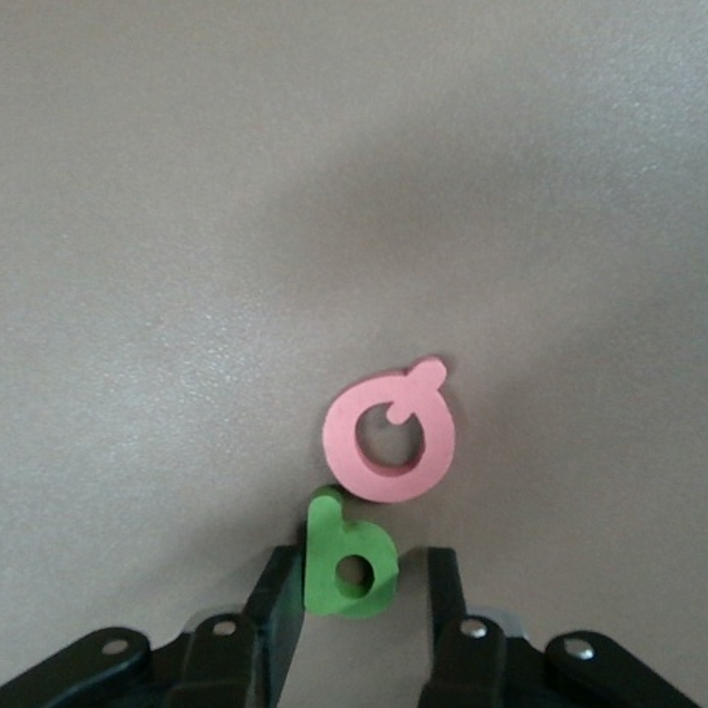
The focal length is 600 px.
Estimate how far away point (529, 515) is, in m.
0.16
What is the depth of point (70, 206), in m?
0.15
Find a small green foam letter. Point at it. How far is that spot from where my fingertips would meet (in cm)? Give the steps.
Where the fingertips would meet: pixel (361, 602), depth ≈ 16.4 cm
Small green foam letter: pixel (337, 540), depth ≈ 15.2 cm
Forward = object depth - fingertip depth = 15.2 - 16.4 = -1.2 cm
Right of the fingertips ≈ -0.5 cm
Down from the fingertips ≈ -2.0 cm
Straight-line distance = sqrt(forward^2 + right^2 + down^2) = sqrt((-1.2)^2 + (-0.5)^2 + (-2.0)^2) = 2.4 cm
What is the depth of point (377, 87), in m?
0.14
